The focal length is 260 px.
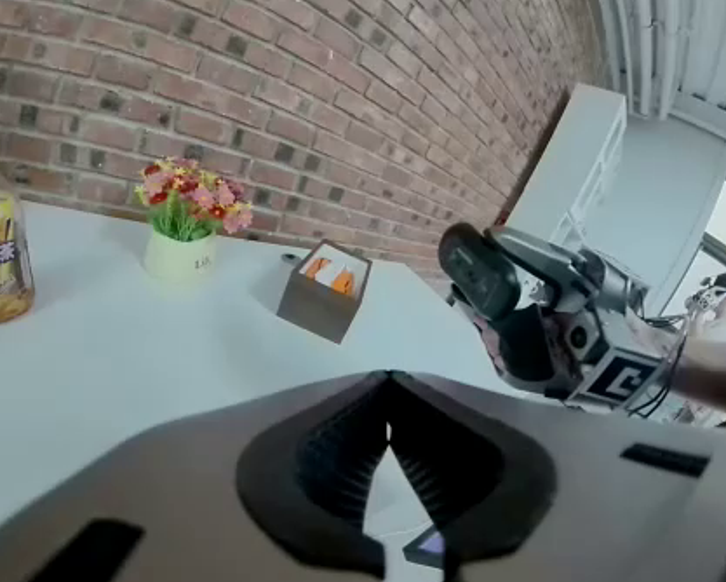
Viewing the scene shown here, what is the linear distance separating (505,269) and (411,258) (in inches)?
35.62

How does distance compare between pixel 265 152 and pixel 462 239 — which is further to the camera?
pixel 265 152

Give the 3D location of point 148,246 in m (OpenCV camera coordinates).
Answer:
(-0.359, -0.060, 0.376)

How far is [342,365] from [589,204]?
1.534 metres

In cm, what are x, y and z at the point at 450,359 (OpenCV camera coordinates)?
(19.6, 16.2, 58.5)

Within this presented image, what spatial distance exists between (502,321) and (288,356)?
0.315 metres

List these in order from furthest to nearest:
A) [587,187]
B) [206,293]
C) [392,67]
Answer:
[587,187], [392,67], [206,293]

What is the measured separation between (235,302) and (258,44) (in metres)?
0.509

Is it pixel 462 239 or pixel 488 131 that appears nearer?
pixel 462 239

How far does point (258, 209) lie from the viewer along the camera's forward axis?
623mm

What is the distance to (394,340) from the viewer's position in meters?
0.564

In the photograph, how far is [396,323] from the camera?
625mm

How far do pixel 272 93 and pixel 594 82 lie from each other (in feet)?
6.610

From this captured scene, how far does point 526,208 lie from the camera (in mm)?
1162

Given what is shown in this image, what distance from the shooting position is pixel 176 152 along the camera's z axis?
0.441 meters

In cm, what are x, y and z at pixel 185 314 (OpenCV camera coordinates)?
(-27.2, 4.3, 37.4)

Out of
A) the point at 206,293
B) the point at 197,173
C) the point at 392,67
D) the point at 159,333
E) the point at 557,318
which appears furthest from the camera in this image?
the point at 392,67

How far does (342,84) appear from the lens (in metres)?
0.505

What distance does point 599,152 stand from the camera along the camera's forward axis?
823mm

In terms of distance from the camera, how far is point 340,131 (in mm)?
588

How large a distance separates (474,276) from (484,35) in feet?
2.983

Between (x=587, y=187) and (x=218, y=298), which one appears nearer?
(x=218, y=298)

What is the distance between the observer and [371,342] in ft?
1.731
